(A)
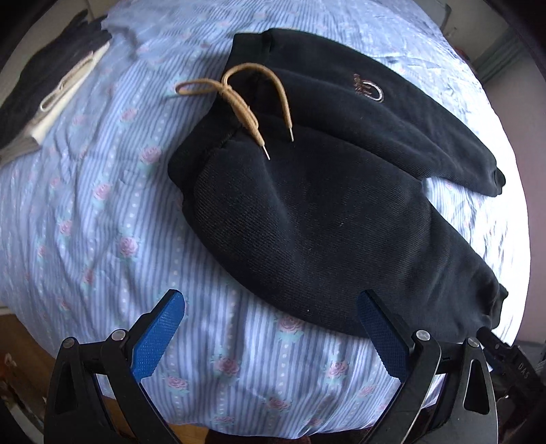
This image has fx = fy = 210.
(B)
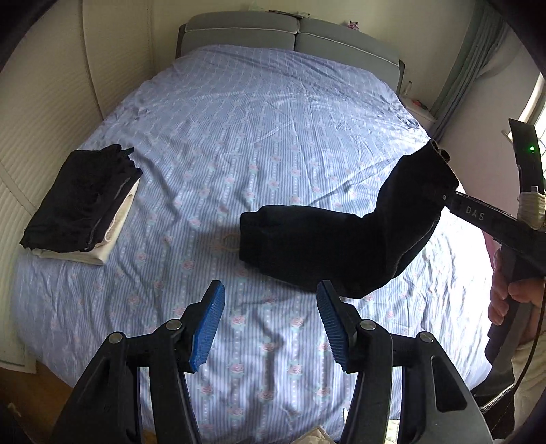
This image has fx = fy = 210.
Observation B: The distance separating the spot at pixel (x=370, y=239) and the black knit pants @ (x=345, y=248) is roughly 4.3 cm.
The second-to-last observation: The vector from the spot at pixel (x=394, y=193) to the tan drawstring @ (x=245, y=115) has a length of 15.1 cm.
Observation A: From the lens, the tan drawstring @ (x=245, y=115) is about 14.6 cm away.
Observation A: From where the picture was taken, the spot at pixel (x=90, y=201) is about 15.3 cm away.
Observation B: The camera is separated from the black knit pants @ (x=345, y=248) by 31.5 cm.
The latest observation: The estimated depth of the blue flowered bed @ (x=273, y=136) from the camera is 56.8 cm.
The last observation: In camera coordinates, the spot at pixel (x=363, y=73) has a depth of 106.4 cm.
